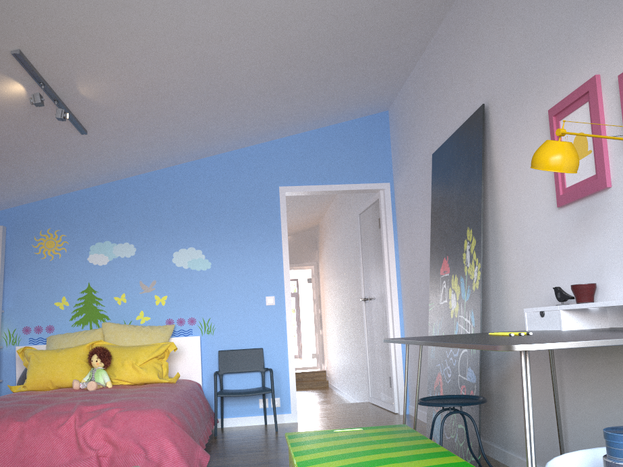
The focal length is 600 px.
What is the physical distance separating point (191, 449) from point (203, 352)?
215cm

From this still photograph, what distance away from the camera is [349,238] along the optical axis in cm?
817

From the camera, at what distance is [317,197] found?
8.88m

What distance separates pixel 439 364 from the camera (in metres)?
3.83

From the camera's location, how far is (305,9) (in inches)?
135

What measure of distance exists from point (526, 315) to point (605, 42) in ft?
3.63

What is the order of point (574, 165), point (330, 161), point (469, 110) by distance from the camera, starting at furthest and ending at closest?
point (330, 161) → point (469, 110) → point (574, 165)

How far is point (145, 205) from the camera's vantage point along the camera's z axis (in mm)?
5371

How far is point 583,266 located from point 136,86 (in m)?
2.74

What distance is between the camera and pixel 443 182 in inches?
159

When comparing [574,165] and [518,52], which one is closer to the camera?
[574,165]

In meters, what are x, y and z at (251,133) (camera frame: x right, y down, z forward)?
(-0.52, -0.86, 5.21)

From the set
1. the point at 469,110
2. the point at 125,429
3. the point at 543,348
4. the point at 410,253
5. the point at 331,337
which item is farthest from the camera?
the point at 331,337

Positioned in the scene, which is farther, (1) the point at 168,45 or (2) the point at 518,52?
(1) the point at 168,45

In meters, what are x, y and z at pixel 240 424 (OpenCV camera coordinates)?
(-0.62, 1.68, 5.12)

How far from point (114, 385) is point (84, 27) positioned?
2.65 metres

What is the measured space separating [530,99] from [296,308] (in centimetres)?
931

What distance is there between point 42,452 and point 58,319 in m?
2.39

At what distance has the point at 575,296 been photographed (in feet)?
7.70

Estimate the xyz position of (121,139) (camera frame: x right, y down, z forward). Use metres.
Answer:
(-1.41, -0.69, 4.49)

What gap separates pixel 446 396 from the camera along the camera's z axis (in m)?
2.88

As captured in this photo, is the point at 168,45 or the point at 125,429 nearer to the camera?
the point at 125,429

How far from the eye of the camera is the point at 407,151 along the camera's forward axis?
5.11m
